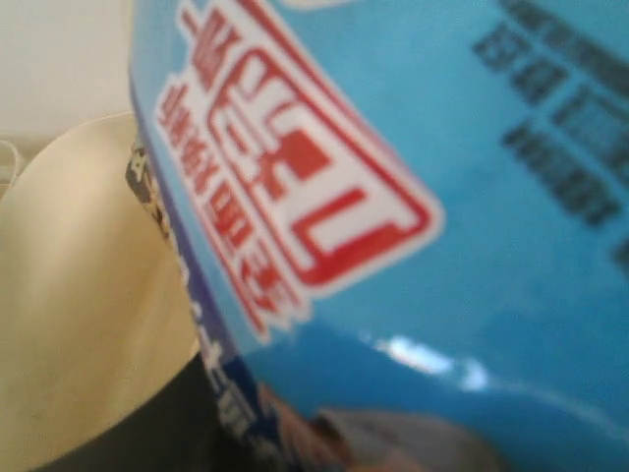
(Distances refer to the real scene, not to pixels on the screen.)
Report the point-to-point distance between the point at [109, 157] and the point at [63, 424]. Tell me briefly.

approx 18.7 cm

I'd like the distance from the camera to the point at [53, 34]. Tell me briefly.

Somewhere near 27.1 cm.

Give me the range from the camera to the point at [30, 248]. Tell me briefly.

Close to 32.1 cm.

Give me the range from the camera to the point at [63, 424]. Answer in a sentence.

The camera is 33.5 cm from the point at [63, 424].

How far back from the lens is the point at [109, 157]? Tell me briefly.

Estimated at 35.0 cm.

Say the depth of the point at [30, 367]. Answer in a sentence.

It's roughly 31.4 cm from the lens.

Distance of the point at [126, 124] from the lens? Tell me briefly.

32.2 cm.

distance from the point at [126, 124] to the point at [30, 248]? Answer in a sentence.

The distance is about 10.3 cm.

